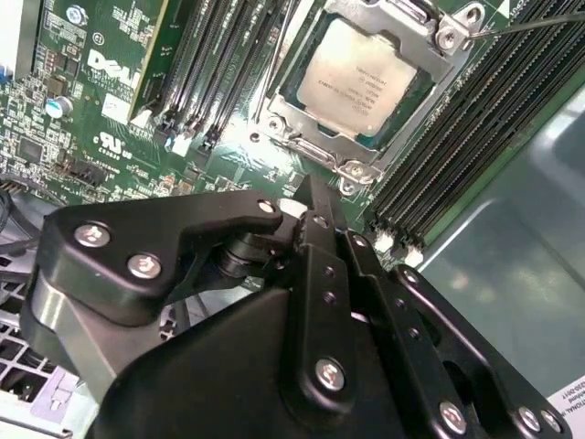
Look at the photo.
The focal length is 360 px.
[request] In the real world, how wide is the cpu at 362,78 (millimeters)?
[reply] 44 mm
[request] Compare the depth of the metal-framed socket at 439,41 and the green motherboard at 111,119. Which is farther?
[reply] The green motherboard
[request] Estimate how far from the lens the cpu at 362,78 is. [millimeters]
[reply] 160 mm
